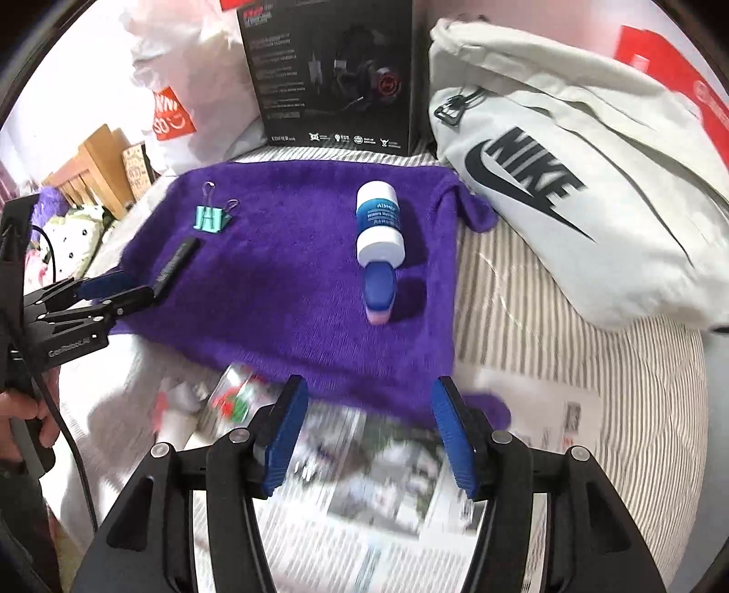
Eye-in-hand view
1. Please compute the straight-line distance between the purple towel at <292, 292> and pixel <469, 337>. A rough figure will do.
0.14 m
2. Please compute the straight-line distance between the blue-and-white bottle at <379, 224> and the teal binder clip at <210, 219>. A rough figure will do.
0.19 m
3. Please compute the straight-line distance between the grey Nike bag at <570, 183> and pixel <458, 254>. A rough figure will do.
0.12 m
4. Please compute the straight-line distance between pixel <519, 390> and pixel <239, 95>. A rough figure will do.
0.45 m
